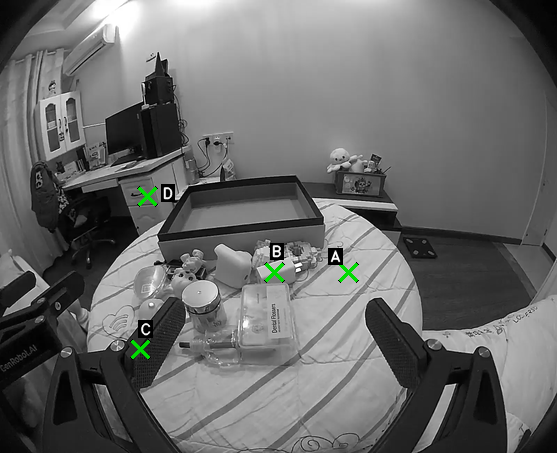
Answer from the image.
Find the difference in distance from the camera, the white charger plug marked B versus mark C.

21.5 cm

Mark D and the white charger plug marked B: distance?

123.5 cm

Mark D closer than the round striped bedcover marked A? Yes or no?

no

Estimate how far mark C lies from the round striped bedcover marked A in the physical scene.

29.7 cm

